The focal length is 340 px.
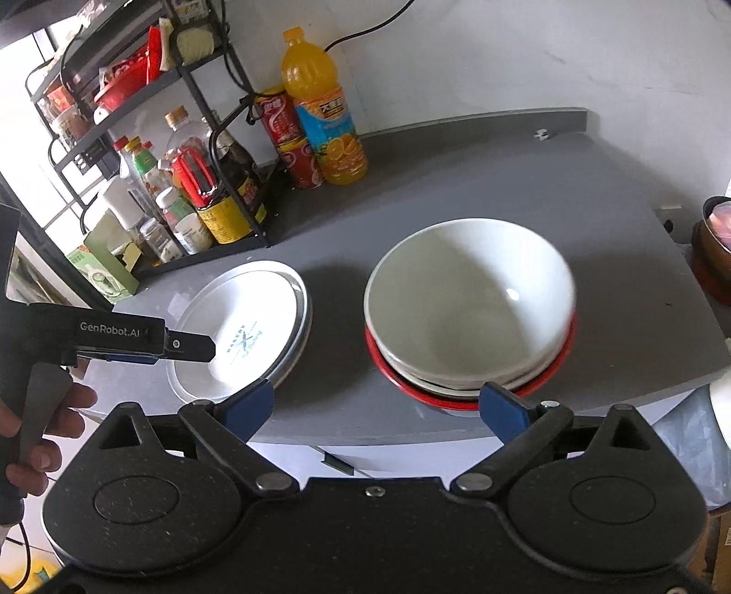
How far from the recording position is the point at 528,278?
0.884 feet

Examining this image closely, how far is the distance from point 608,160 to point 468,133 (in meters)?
0.266

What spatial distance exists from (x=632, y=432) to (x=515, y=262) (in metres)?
0.227

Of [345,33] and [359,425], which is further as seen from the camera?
[345,33]

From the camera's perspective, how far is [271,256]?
51.9 centimetres

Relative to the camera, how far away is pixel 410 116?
1.846 feet

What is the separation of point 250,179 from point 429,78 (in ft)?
1.175

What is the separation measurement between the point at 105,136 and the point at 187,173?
393 mm

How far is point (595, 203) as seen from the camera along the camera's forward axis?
15.98 inches

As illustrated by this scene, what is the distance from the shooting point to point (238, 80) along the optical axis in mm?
486

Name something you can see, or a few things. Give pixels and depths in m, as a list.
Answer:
- orange juice bottle (327, 119): 0.481 m
- black rack (136, 92): 0.348 m
- green box (105, 270): 0.527 m

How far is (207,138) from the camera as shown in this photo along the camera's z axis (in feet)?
1.447

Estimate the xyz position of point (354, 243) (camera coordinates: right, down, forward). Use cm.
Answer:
(-3.0, -8.1, 47.9)

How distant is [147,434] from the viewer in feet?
0.206

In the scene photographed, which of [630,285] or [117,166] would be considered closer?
[630,285]

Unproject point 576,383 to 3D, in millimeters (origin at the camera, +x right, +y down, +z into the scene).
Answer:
(191, 78, 276)

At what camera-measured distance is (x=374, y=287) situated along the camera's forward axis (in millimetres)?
271

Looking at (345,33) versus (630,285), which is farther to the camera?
(345,33)
